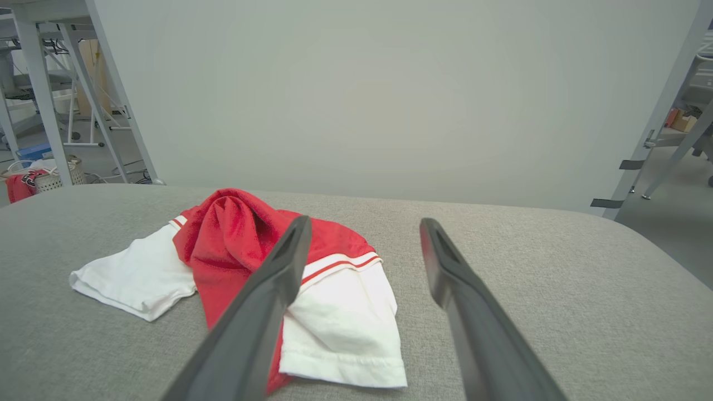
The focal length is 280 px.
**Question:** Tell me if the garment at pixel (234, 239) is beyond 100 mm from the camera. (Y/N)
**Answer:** Y

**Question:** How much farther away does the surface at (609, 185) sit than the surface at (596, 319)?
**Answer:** Close to 326 mm.

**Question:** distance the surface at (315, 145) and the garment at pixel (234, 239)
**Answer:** It comes to 430 mm.

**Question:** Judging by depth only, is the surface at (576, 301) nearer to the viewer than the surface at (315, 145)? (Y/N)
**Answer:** Y

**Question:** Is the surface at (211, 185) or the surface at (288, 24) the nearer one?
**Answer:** I'd say the surface at (288, 24).

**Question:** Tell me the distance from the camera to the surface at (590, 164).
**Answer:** Looks like 549 mm.

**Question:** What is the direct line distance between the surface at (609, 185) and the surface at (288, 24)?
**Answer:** Straight line: 738 mm.

